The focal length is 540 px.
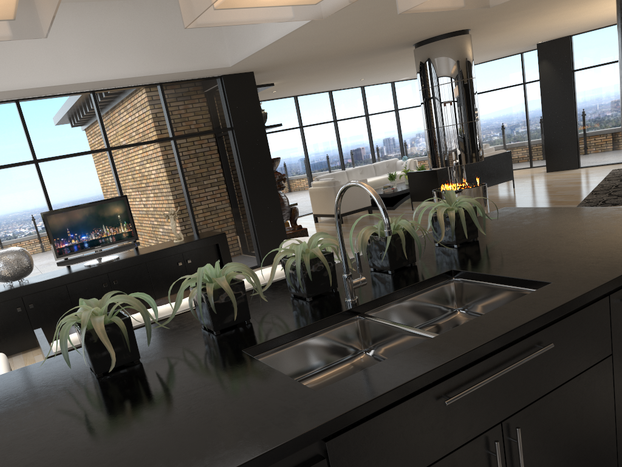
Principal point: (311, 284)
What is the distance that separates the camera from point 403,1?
2.10 metres

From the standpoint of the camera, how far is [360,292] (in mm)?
1954

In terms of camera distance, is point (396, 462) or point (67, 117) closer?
point (396, 462)

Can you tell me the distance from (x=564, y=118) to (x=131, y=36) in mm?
9274

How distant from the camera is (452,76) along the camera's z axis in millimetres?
7695

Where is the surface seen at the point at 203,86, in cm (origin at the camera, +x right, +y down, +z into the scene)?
(-146, -271, 733)

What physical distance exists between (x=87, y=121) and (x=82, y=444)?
632cm

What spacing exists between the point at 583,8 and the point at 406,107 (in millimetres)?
6631

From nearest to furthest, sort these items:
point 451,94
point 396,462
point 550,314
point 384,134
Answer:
point 396,462 < point 550,314 < point 451,94 < point 384,134

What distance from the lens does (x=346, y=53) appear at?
7575 mm

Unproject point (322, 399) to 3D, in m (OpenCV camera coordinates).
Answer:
(0.03, 0.26, 1.20)

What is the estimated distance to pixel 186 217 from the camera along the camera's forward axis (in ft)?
24.3

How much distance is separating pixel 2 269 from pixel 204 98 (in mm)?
3411

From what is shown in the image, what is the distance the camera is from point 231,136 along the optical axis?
7.60 metres

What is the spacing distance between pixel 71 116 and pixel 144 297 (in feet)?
18.6

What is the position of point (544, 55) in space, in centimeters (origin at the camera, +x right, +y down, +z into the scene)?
(496, -487, 1139)

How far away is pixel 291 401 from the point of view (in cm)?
122

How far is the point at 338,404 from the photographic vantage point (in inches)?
46.0

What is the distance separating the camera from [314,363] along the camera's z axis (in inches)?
68.9

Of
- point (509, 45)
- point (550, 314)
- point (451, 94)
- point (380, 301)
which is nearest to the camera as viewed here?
point (550, 314)

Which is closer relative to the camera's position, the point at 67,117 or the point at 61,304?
the point at 61,304

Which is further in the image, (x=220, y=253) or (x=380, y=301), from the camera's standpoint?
(x=220, y=253)

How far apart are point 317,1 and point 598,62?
450 inches
